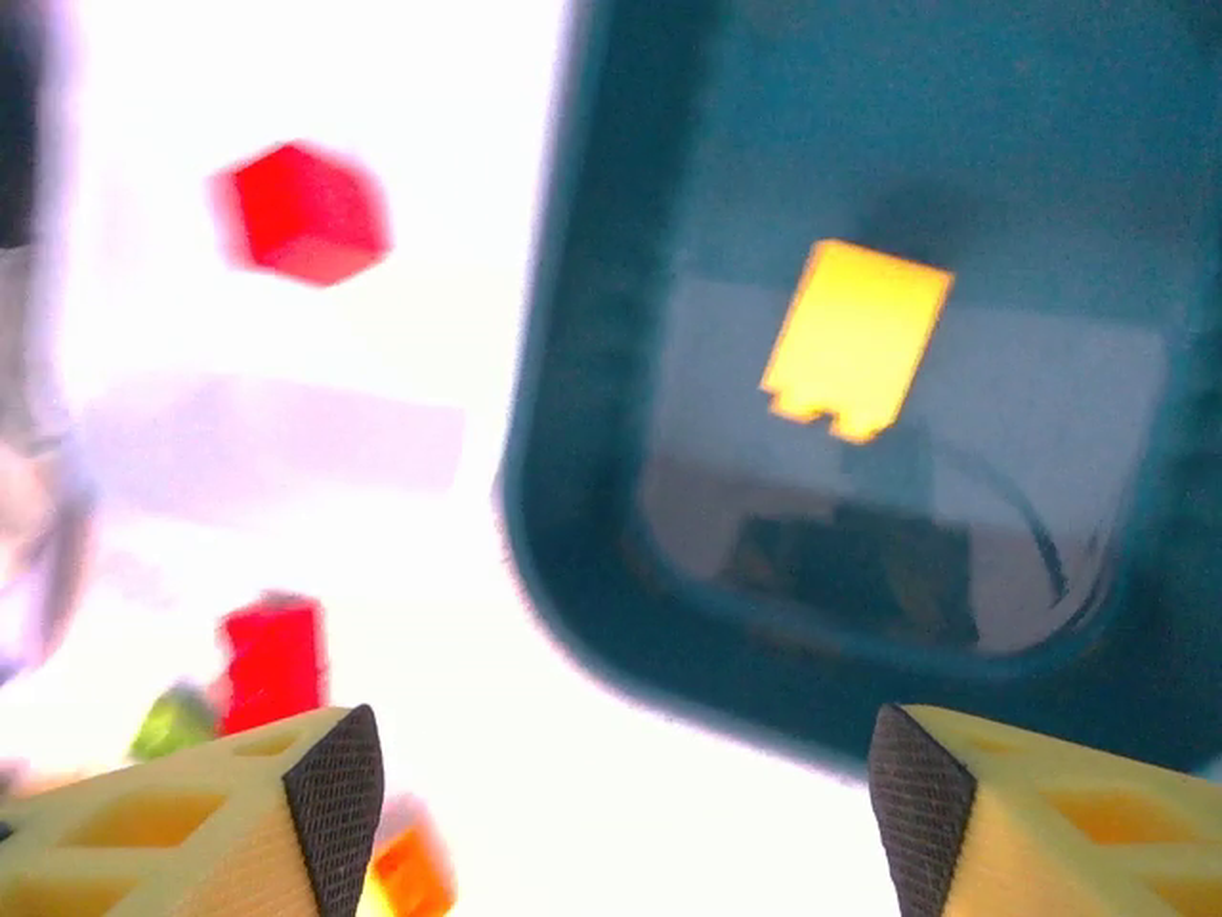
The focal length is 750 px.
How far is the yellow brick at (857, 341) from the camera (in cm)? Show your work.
Real size ≈ 3.4 cm
Endpoints: (787, 313), (919, 366)
Size in pixels = √((919 - 787)² + (366 - 313)²) = 142 px
Depth = focal length × real size / size in pixels = 750 × 3.4 / 142 = 18.0 cm
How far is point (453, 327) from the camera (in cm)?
26.0
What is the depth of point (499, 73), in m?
0.25
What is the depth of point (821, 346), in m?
0.18
